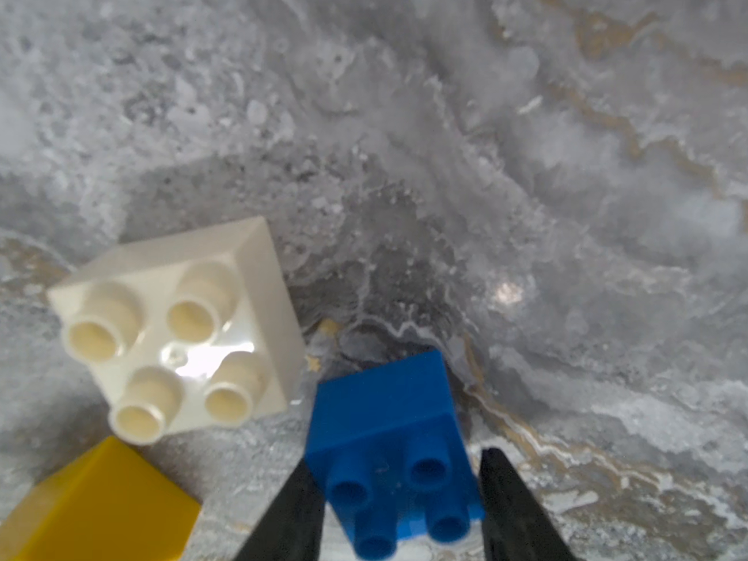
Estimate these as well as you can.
Prompt: In a straight line, how far is the blue brick at (387, 459) from the fingertips in centimeters? Round it.
Response: That's about 2 cm.

